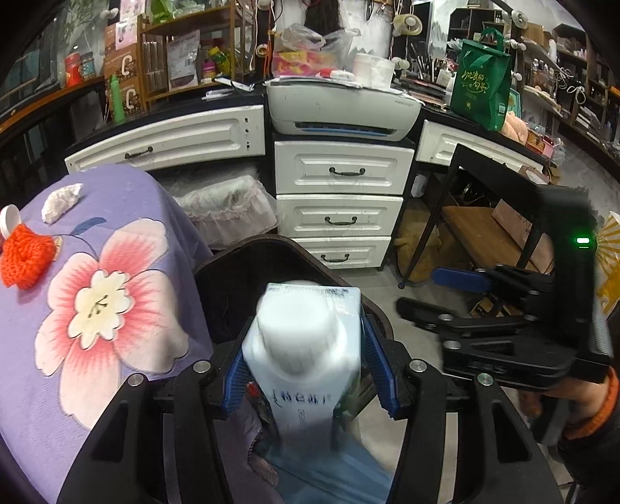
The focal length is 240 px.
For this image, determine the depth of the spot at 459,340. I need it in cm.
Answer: 10.7 centimeters.
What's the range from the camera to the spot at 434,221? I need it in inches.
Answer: 28.7 inches.
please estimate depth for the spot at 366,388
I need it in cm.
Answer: 23.9 centimeters.
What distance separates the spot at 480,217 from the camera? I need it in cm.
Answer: 67.8 centimeters.
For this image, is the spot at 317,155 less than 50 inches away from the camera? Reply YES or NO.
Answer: YES.
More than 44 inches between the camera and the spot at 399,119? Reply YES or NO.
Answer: NO.
